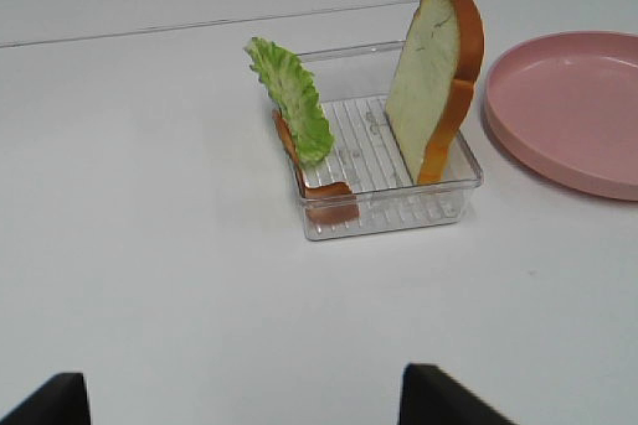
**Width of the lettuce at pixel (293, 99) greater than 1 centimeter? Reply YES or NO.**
YES.

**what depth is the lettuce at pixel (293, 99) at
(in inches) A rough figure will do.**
The lettuce at pixel (293, 99) sits about 20 inches away.

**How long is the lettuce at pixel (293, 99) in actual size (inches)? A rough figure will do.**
I'd say 4 inches.

